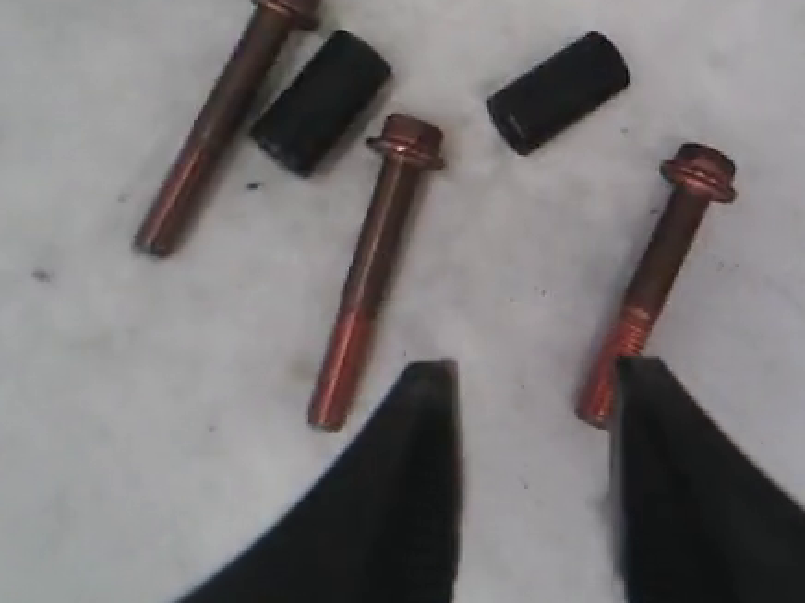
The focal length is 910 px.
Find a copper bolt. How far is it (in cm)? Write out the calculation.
Pixel: (702, 172)
Edge pixels: (593, 364), (716, 151)
Size in the image = √((716 − 593)² + (364 − 151)²) = 246 px
Physical size ≈ 6.4 cm
Depth = focal length × physical size ÷ size in the image = 910 × 6.4 ÷ 246 = 23.7 cm
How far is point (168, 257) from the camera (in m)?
0.220
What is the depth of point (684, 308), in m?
0.240
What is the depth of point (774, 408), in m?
0.237
